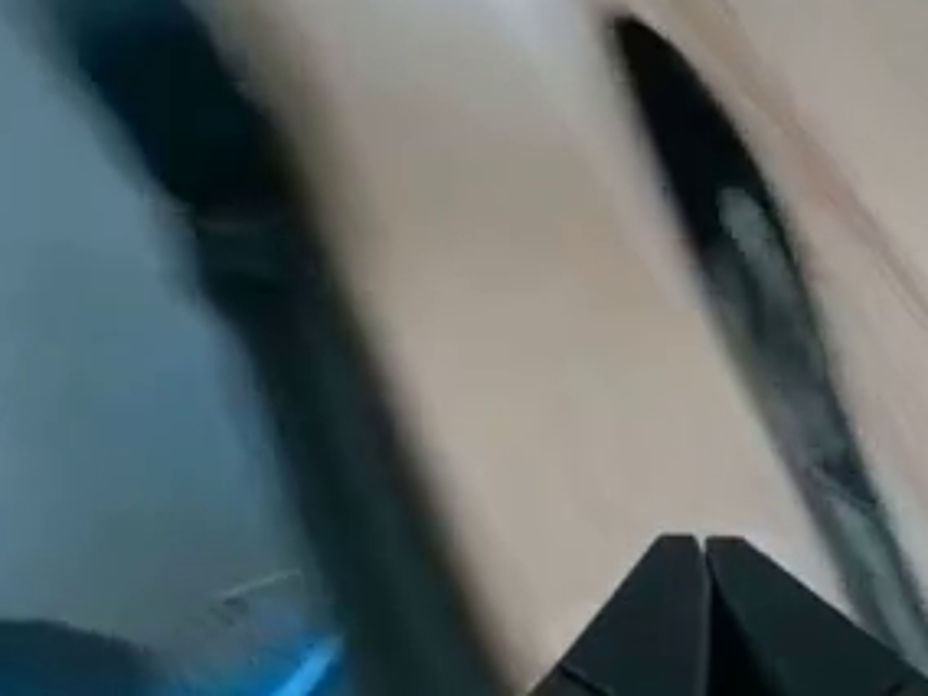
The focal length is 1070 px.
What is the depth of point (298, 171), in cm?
21.8
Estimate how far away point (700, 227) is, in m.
0.215
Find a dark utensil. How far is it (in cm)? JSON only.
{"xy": [753, 312], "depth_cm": 20.6}
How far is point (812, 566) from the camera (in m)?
0.183
